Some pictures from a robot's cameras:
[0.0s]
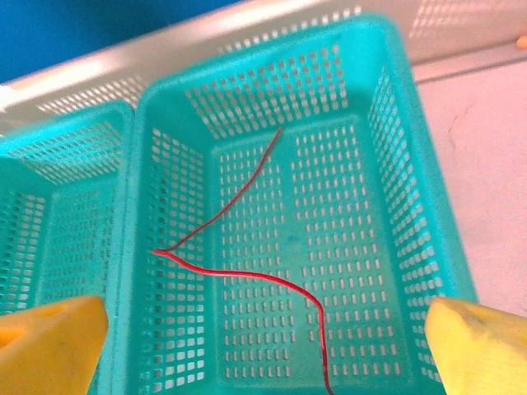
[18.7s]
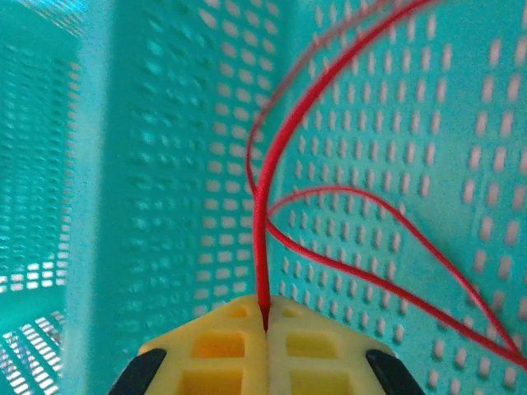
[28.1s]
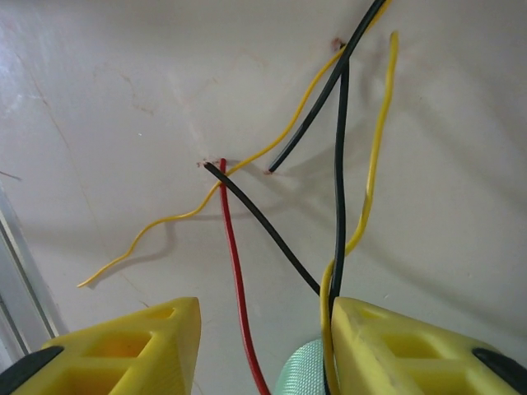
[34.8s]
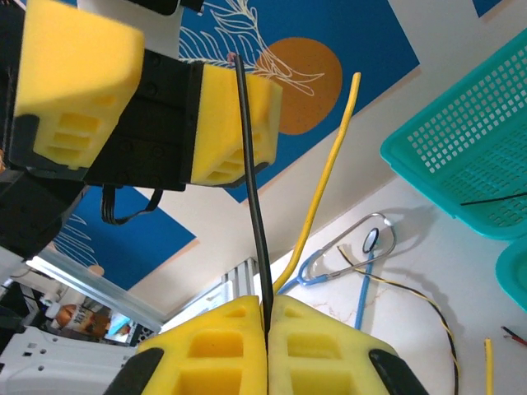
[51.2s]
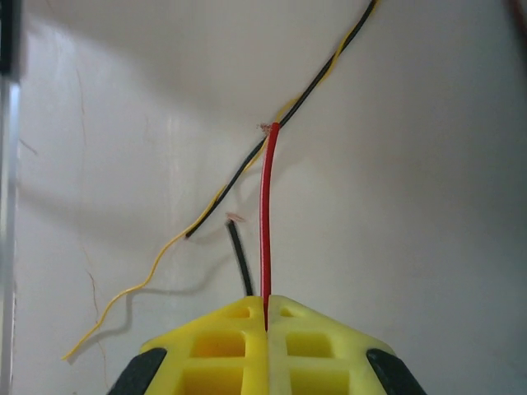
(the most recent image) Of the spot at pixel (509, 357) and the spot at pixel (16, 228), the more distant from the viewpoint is the spot at pixel (16, 228).
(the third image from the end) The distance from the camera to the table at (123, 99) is 15.7 cm.
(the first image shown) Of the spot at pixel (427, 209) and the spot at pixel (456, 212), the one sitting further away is the spot at pixel (456, 212).
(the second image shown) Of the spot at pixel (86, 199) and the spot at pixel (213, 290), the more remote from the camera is the spot at pixel (213, 290).
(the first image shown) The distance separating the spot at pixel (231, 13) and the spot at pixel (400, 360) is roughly 36.0 cm.
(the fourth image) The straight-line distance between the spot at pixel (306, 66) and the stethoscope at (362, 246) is 31.7 cm.
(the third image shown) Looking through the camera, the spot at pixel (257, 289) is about 16.5 cm away.
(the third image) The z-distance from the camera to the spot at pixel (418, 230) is 14.0 cm.
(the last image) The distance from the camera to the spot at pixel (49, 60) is 24.2 cm.
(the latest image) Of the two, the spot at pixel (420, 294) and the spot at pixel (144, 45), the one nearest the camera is the spot at pixel (420, 294).
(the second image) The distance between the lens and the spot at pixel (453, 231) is 14.7 cm.
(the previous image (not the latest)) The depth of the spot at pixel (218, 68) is 14.1 cm.
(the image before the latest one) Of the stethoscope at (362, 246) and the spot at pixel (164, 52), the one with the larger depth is the stethoscope at (362, 246).
